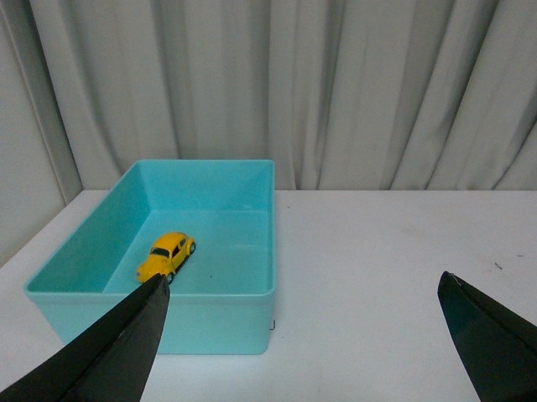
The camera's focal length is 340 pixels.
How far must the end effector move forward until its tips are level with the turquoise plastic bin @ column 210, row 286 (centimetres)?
Approximately 25.6 cm.
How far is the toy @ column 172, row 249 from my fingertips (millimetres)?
Around 375 mm, I'd say.
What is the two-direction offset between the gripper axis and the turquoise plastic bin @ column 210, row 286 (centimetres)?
Move 8.6 cm to the left and 24.8 cm down.
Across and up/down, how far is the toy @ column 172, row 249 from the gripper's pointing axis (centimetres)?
To line the gripper up with the toy @ column 172, row 249 in its own frame, it should move 13.7 cm to the left and 20.6 cm down.
